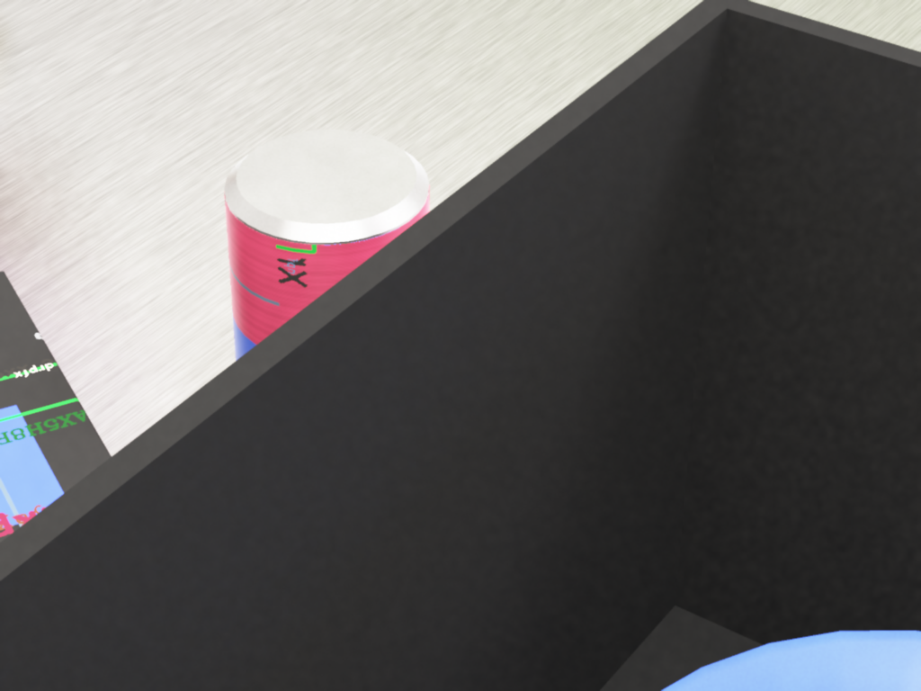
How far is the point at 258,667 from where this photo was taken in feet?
1.62

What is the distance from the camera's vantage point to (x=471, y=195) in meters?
0.51

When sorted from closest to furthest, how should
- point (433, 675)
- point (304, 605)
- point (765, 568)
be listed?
point (304, 605) < point (433, 675) < point (765, 568)

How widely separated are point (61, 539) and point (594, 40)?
661mm

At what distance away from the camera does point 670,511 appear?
0.68 m

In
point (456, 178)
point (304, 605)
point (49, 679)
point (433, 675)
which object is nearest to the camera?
point (49, 679)

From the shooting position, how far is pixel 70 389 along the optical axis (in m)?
0.72

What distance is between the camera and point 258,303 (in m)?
0.70

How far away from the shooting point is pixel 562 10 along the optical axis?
105.7cm

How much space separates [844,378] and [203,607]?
23.5 centimetres

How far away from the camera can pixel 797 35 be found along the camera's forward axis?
576mm

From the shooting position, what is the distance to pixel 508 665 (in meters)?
0.61

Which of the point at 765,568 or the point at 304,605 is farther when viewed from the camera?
the point at 765,568

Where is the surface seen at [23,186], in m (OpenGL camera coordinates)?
(-0.185, 0.067, -0.924)

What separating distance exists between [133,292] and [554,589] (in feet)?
0.98

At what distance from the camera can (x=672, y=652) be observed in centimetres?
69.5

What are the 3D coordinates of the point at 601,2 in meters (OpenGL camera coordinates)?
(0.069, 0.167, -1.064)

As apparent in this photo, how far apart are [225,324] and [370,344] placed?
0.37 meters

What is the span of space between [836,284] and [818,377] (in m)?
0.03

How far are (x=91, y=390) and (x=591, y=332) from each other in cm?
28.5

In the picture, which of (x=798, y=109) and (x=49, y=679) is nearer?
(x=49, y=679)

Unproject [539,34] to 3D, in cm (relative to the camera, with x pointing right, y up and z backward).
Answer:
(3.7, 14.8, -103.6)
